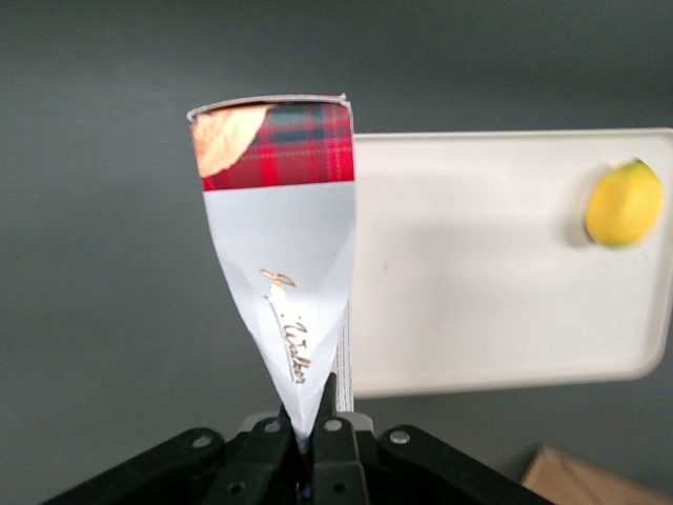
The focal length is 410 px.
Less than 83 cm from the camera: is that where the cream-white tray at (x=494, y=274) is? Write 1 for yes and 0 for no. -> 1
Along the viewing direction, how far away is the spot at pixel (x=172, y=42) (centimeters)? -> 35.3 cm
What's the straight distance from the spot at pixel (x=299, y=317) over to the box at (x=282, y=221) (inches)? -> 1.1 in
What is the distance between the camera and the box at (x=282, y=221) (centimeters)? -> 11.7 cm
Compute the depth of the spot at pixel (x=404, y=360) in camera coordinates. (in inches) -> 17.3 in
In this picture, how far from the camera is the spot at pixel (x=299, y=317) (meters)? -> 0.122 m
